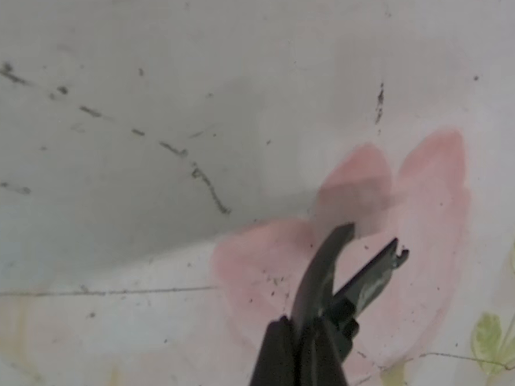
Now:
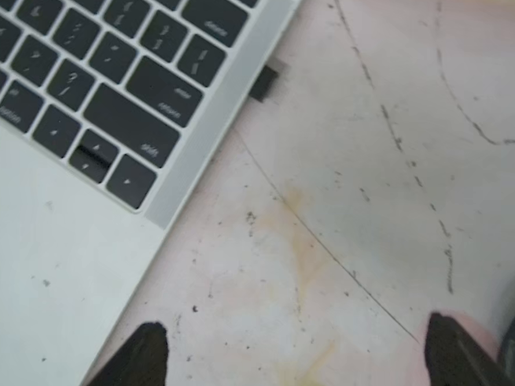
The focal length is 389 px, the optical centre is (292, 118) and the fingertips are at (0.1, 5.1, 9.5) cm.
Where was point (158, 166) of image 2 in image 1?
out of view
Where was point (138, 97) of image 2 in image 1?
out of view
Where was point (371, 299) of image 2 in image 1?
[130, 294]
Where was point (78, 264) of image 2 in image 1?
out of view
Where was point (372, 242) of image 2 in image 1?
[78, 238]
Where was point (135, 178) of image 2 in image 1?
out of view
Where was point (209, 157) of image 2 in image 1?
out of view
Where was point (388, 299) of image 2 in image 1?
[152, 277]
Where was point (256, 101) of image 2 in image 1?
out of view
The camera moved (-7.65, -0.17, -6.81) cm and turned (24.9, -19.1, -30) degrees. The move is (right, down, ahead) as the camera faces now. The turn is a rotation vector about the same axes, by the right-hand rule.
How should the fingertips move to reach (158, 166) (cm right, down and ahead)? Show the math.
Match in image 1: out of view, so can't triangulate
Depth: about 16.3 cm
Right of the camera = (x - centre x) * depth / focal length = (158 - 292) * 16.3 / 389 = -5.6 cm
Down from the camera = (y - centre y) * depth / focal length = (166 - 118) * 16.3 / 389 = 2.0 cm
From the fingertips = (right, down, depth) - fingertips = (-5.6, 2.0, 16.3) - (0.1, 5.1, 9.5) = (-5.7, -3.1, 6.8) cm
Between the fingers? no
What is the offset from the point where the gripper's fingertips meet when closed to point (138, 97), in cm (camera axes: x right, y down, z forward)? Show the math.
Match in image 1: out of view, so can't triangulate
Depth: about 16.5 cm
Right of the camera = (x - centre x) * depth / focal length = (138 - 292) * 16.5 / 389 = -6.5 cm
Down from the camera = (y - centre y) * depth / focal length = (97 - 118) * 16.5 / 389 = -0.9 cm
From the fingertips = (right, down, depth) - fingertips = (-6.5, -0.9, 16.5) - (0.1, 5.1, 9.5) = (-6.6, -6.0, 7.0) cm
Between the fingers? no
